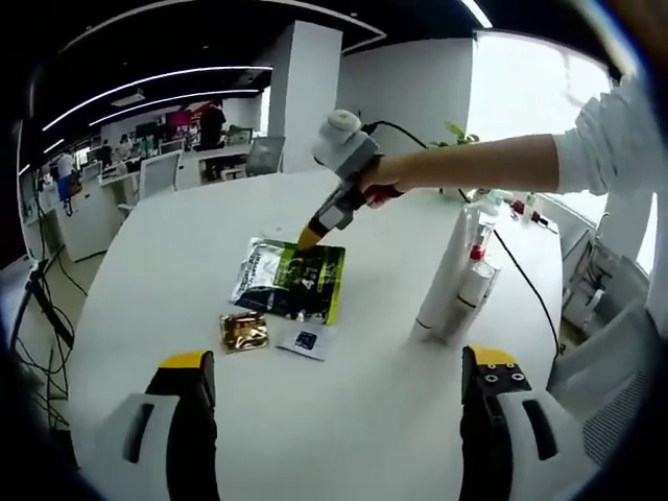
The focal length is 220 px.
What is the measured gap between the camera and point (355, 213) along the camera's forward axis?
0.622m

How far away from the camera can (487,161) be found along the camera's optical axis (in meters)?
0.203

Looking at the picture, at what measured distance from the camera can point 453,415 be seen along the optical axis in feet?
0.546

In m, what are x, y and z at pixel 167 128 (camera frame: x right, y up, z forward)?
(-3.264, 2.318, 2.766)

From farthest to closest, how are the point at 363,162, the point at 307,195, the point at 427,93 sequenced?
the point at 427,93
the point at 307,195
the point at 363,162

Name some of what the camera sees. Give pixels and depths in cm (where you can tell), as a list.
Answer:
- gold sachet (244, 331): 25.3 cm
- white table (188, 240): 42.8 cm
- cable (531, 284)
- small white sachet (305, 341): 25.3 cm

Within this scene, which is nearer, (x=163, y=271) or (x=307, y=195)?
(x=163, y=271)

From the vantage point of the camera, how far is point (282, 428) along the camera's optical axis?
156 millimetres

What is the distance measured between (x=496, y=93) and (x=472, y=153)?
2.536 m

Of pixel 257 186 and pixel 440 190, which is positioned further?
pixel 440 190

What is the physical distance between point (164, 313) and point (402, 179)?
15.39 inches

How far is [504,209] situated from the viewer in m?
1.001

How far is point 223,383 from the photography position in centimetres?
18.6

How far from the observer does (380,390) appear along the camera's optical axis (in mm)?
202

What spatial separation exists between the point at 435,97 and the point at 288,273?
285.0 cm

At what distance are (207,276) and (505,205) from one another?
1563 mm

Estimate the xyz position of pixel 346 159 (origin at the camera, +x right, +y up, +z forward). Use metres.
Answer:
(0.009, 0.109, 0.248)

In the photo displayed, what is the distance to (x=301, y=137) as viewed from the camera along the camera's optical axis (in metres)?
2.652
